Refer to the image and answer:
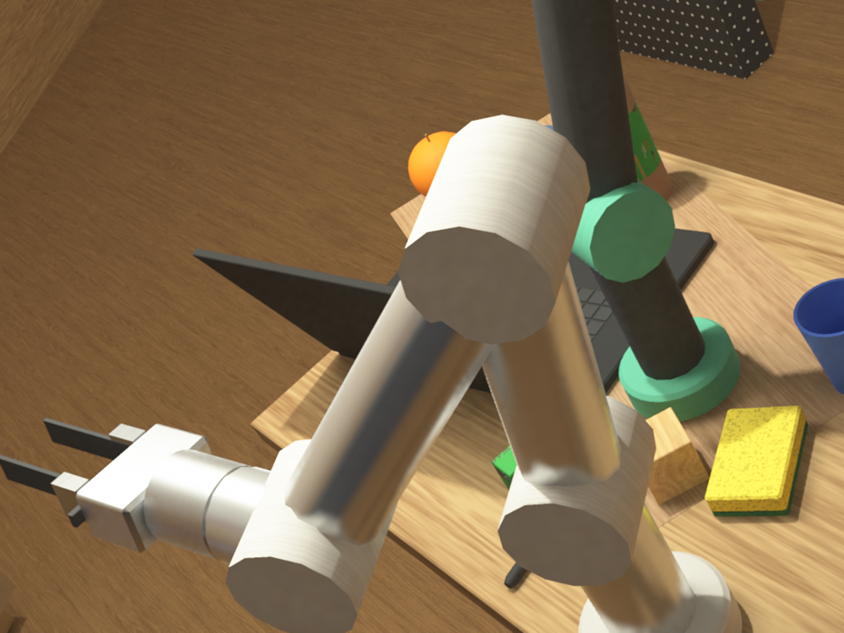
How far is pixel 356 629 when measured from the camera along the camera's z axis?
98.18 inches

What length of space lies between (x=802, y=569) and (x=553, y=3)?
46.5cm

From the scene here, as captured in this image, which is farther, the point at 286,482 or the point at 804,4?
the point at 804,4

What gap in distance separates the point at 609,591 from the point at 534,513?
0.11 meters

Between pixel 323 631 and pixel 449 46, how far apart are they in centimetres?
306.7

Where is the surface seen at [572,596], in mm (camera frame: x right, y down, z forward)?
(123, 228, 1189)

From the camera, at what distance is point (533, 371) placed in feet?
2.91

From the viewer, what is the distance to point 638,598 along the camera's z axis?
1.03m

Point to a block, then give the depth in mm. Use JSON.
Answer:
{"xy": [673, 458], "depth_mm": 1193}

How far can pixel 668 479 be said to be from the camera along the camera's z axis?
1.20m

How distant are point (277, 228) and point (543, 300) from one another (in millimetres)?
2829

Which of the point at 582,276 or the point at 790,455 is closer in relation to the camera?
the point at 790,455

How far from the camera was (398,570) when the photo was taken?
2551mm

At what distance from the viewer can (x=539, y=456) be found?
0.94m

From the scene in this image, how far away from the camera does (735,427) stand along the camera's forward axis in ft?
3.97

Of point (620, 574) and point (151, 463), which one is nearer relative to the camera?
point (620, 574)

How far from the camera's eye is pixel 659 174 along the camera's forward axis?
150.1 centimetres

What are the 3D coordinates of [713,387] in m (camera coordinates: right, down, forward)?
(0.251, 0.061, 1.255)
